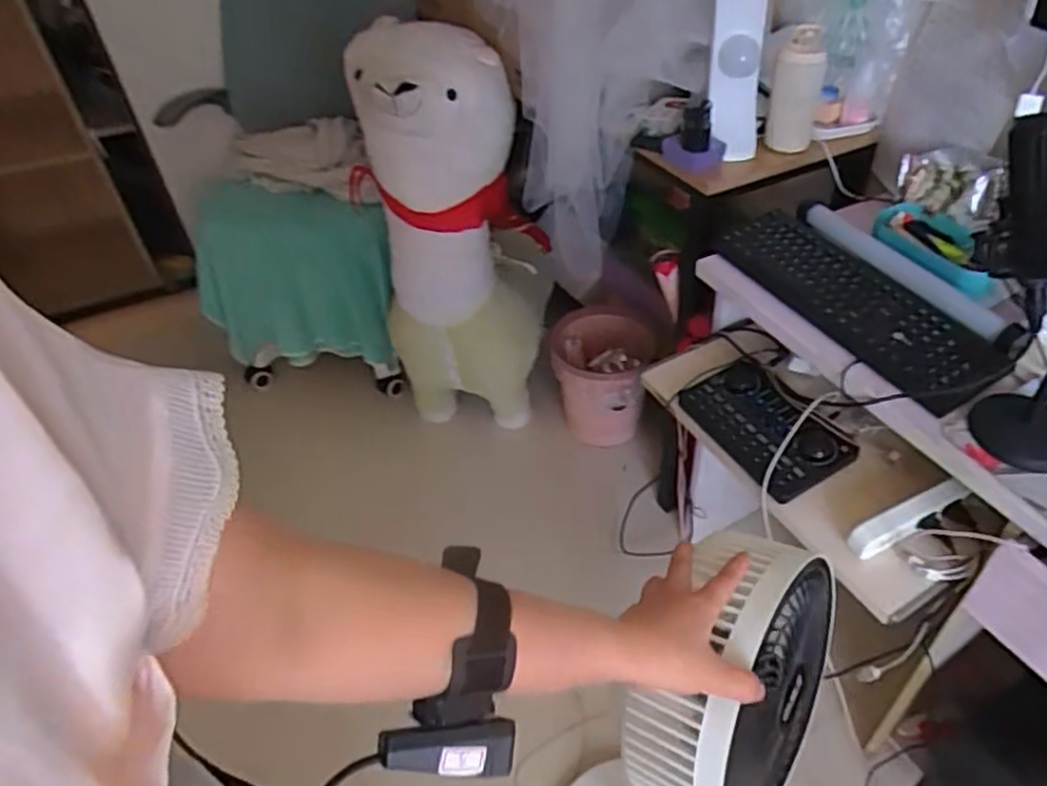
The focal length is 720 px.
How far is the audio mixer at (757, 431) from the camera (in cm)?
98.1
